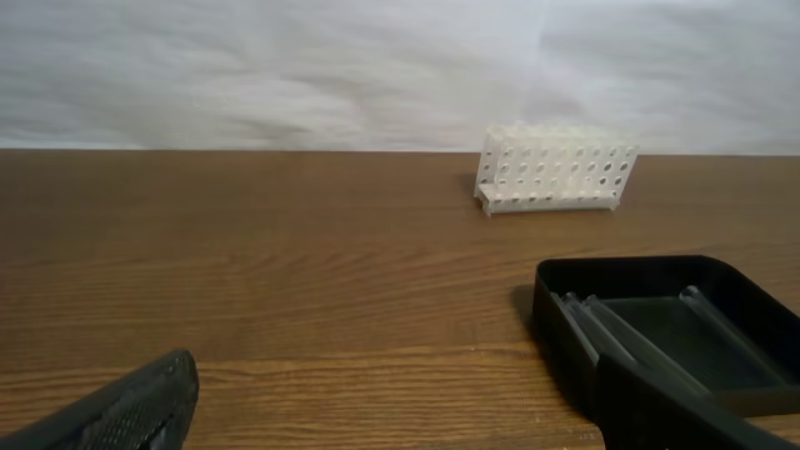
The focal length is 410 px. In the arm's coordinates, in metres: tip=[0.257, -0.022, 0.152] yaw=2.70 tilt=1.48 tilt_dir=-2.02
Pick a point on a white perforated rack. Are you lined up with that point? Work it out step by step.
White perforated rack: pixel (554, 168)
Where the gripper would land if lowered vertically: below the image
Error right in the image ≈ 0.179 m
Error up in the image ≈ 0.366 m
Image right, in the arm's axes = (cos(yaw), sin(yaw)) = (cos(2.70), sin(2.70)) = (-0.904, 0.427)
Image up, in the arm's axes = (-sin(yaw), cos(yaw)) = (-0.427, -0.904)
Move = error right × image right + error up × image up = 0.179 × (-0.904, 0.427) + 0.366 × (-0.427, -0.904) = (-0.318, -0.254) m
Goal = tip + move = (0.257, -0.022) + (-0.318, -0.254) = (-0.061, -0.276) m
Length of the move = √((-0.318)² + (-0.254)²) = 0.407 m
Lined up (within 0.02 m)? 0.407 ≥ 0.02, so no
